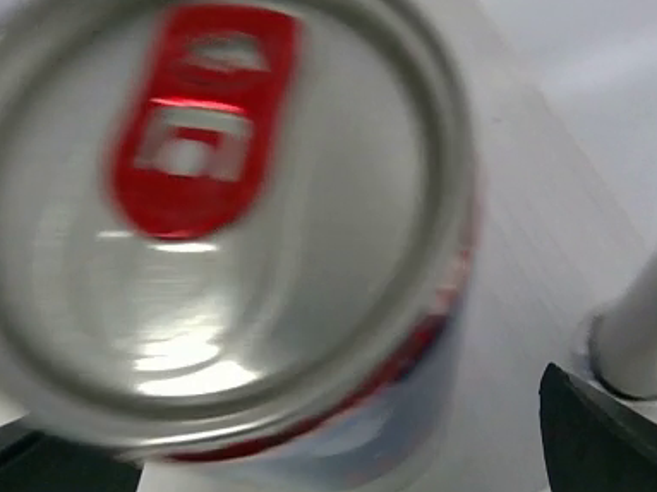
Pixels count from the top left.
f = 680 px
nearer item, point x=614, y=218 vs point x=625, y=455 = Point x=625, y=455
range to point x=24, y=474 = 0.10 metres
closer to viewer point x=584, y=244 vs point x=582, y=427 = Point x=582, y=427
point x=572, y=78 depth from viewpoint = 0.29 metres
depth of point x=26, y=429 = 0.10 metres
